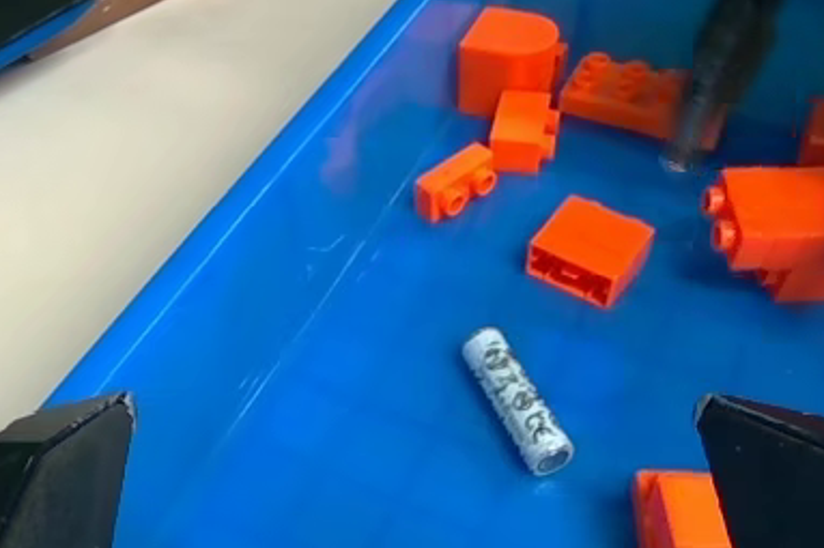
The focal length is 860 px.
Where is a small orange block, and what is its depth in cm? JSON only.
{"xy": [590, 250], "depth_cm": 25.7}
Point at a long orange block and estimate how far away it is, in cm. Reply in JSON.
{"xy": [633, 97], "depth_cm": 30.6}
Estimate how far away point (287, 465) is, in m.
0.233
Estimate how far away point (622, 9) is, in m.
0.308
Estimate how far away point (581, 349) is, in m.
0.250
